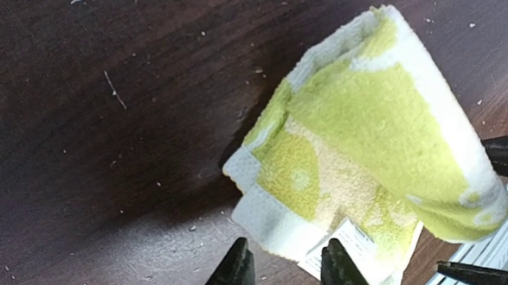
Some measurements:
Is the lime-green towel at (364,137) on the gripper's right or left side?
right

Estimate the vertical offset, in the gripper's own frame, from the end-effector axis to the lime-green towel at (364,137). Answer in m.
up by 0.032 metres

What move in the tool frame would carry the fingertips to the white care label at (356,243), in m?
right by 0.036 metres; down by 0.034 metres; forward by 0.029 metres

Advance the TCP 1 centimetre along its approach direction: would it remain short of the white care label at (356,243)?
yes

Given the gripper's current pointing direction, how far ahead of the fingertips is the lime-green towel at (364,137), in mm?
around 26 millimetres

